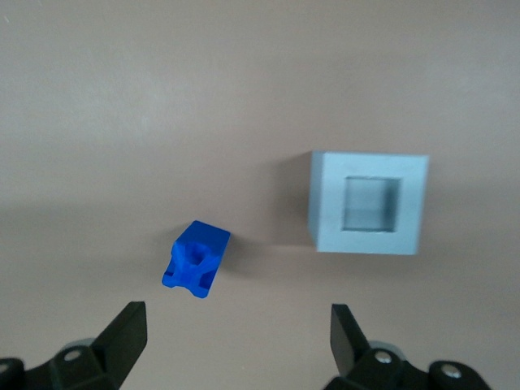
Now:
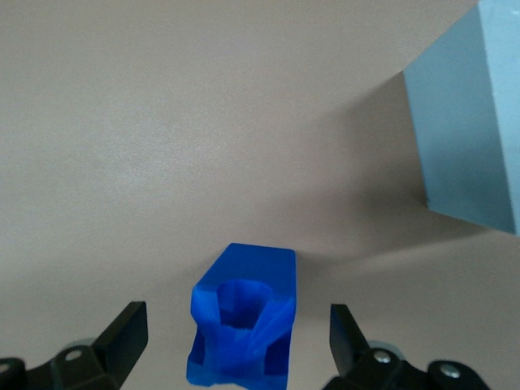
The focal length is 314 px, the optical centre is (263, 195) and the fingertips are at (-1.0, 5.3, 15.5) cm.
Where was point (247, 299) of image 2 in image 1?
[198, 252]
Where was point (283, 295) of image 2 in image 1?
[215, 254]
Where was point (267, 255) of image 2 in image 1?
[214, 232]
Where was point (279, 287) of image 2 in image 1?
[214, 250]
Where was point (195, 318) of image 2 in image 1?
[172, 255]
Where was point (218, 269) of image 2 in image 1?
[186, 235]
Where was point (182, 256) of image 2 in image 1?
[165, 221]
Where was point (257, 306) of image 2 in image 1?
[202, 256]
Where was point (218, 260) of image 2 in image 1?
[187, 229]
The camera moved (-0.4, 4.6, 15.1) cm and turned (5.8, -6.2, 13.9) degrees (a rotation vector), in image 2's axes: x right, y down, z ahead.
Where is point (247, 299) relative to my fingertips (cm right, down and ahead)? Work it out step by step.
Same point in image 1: (198, 252)
Lens distortion: small
Without the rotation = (198, 252) rotated by (-5.8, 6.2, -13.9) degrees = (251, 294)
Disparity in y = 294 - 299 = -5 px, too small to triangulate
Depth by eye ~ 14.3 cm
Right of the camera = (x - centre x) * depth / focal length = (247 - 263) * 14.3 / 314 = -0.7 cm
Down from the camera = (y - centre y) * depth / focal length = (299 - 195) * 14.3 / 314 = 4.7 cm
Offset = (right, down, depth) - fingertips = (-0.7, 4.7, 14.3) - (-1.0, 5.3, 15.5) = (0.3, -0.6, -1.2) cm
Between the fingers? yes
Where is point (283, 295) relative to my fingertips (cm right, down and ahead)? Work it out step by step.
Same point in image 1: (215, 254)
Lens distortion: small
Without the rotation = (215, 254) rotated by (-5.8, 6.2, -13.9) degrees = (268, 293)
Disparity in x = 268 - 283 = -15 px
Pixels from centre = 268 - 263 = 5 px
Depth = (focal length * move right - pixels from centre * move ahead) / disparity = (314 * (-0.4) - 5 * 15.1) / (-15) = (-125.6 - 75.5) / (-15) = -201.1 / (-15) = 13.4 cm
Right of the camera = (x - centre x) * depth / focal length = (283 - 263) * 13.4 / 314 = 0.9 cm
Down from the camera = (y - centre y) * depth / focal length = (295 - 195) * 13.4 / 314 = 4.3 cm
Offset = (right, down, depth) - fingertips = (0.9, 4.3, 13.4) - (-1.0, 5.3, 15.5) = (1.9, -1.0, -2.1) cm
Between the fingers? maybe
